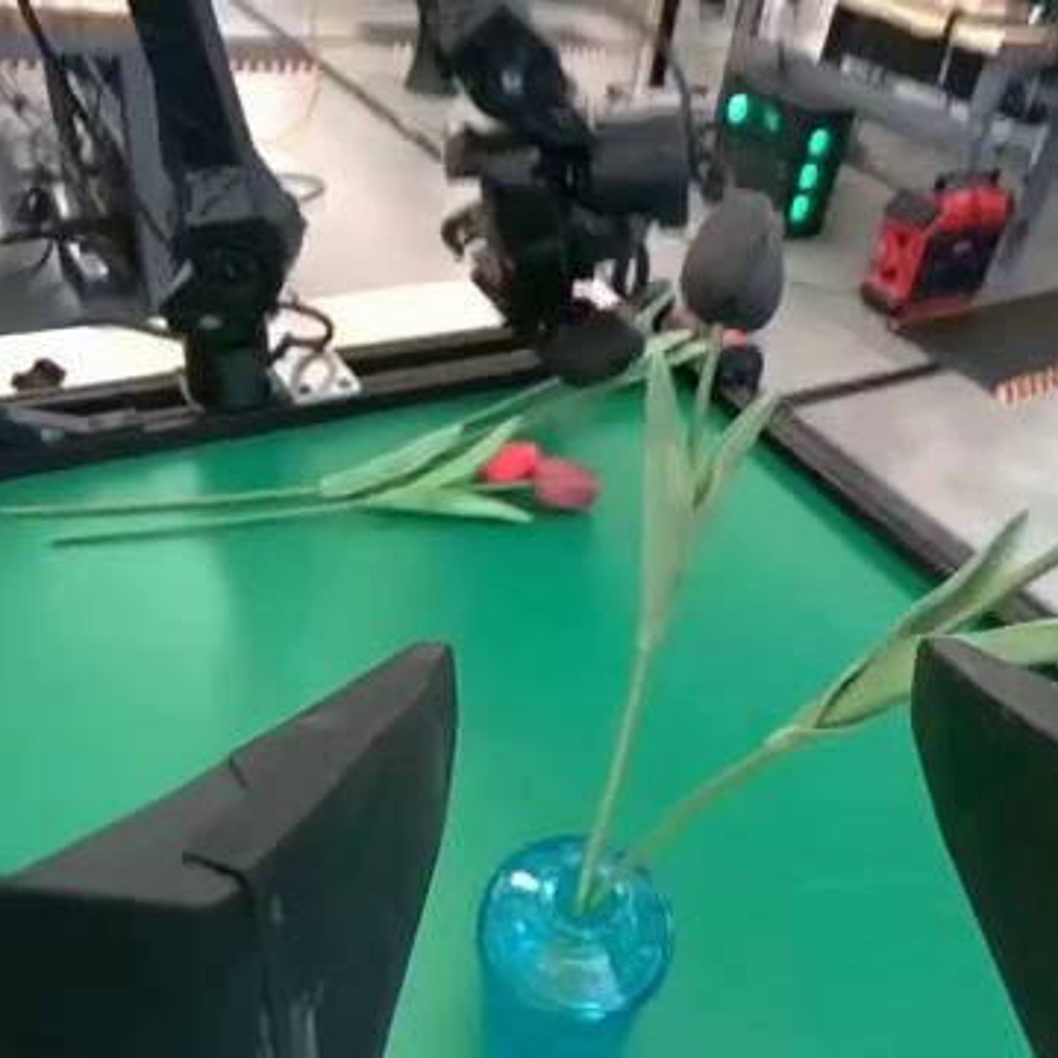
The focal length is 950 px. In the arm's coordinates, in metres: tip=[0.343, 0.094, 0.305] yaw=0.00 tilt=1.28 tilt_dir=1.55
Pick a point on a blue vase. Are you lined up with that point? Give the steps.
Blue vase: pixel (580, 927)
Where the gripper would land if it went straight down: below the picture
Offset right in the picture ≈ 0.002 m
Offset up in the picture ≈ 0.098 m
Picture right, in the arm's axes = (cos(yaw), sin(yaw)) = (cos(0.00), sin(0.00)) = (1.000, 0.000)
Picture up, in the arm's axes = (-sin(yaw), cos(yaw)) = (0.000, 1.000)
Move = offset right × picture right + offset up × picture up = 0.002 × (1.000, 0.000) + 0.098 × (0.000, 1.000) = (0.002, 0.098) m
New position = tip + move = (0.343, 0.094) + (0.002, 0.098) = (0.345, 0.192) m
Length of the move = √(0.002² + 0.098²) = 0.098 m
Lined up (within 0.02 m)? 0.098 ≥ 0.02, so no
